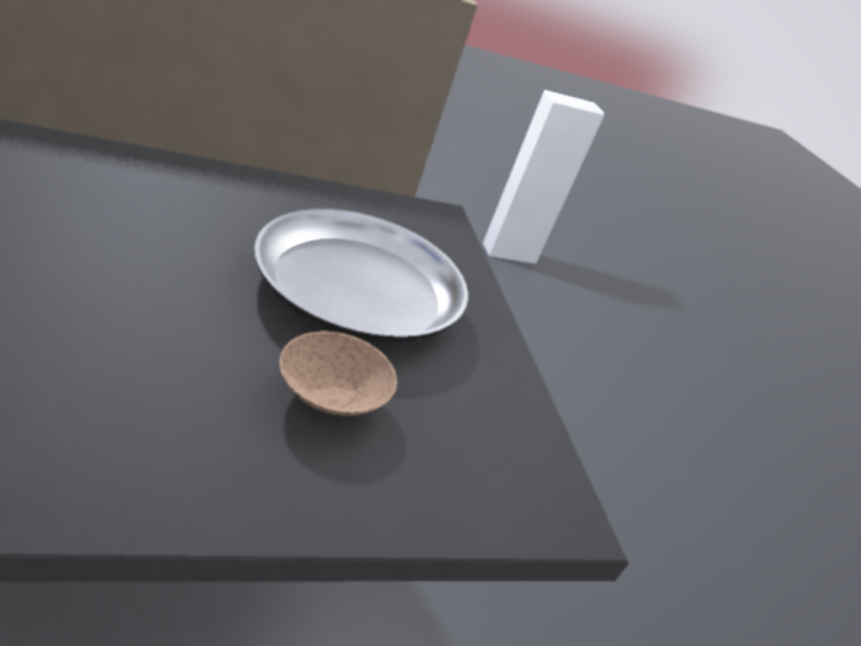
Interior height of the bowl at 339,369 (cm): 3
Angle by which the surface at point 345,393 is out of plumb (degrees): 90
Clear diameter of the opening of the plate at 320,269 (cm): 23
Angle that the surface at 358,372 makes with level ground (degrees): 35
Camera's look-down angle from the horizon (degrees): 34
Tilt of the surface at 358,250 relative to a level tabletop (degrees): 0
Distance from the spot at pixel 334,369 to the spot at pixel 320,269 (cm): 16
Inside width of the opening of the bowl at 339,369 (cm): 10
